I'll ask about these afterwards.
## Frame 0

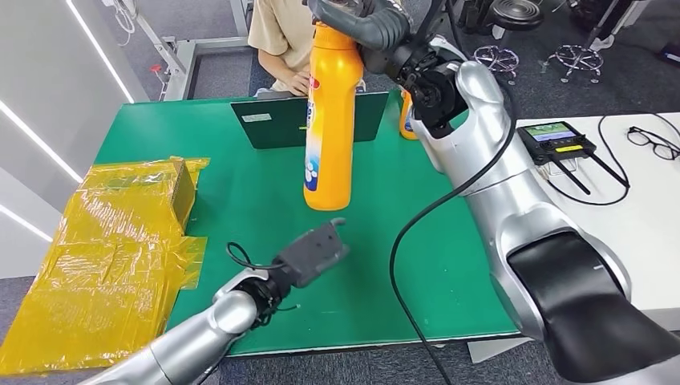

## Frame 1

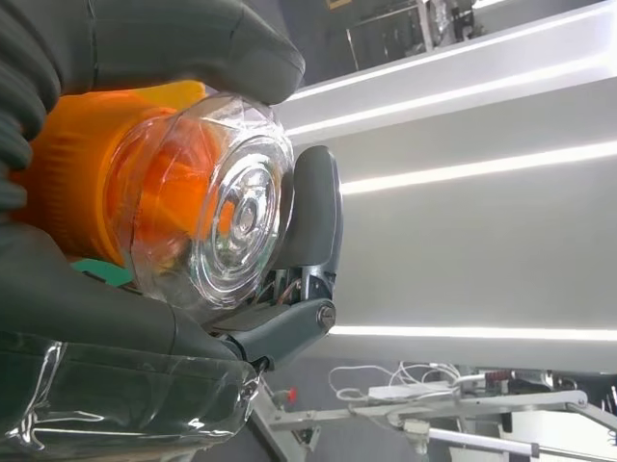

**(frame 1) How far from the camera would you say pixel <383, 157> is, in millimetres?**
Pixel <383, 157> is at a depth of 1219 mm.

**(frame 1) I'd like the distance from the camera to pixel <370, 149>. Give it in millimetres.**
The camera is separated from pixel <370, 149> by 1224 mm.

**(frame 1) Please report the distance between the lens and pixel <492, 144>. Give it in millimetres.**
The camera is separated from pixel <492, 144> by 1105 mm.

